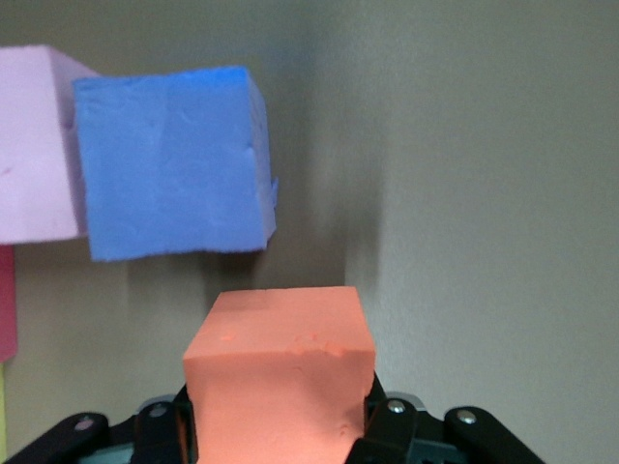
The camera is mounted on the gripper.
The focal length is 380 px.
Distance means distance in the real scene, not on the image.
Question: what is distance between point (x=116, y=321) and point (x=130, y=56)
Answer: ~132 millimeters.

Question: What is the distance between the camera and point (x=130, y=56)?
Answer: ~178 millimeters.

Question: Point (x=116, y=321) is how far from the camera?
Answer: ~192 millimeters.

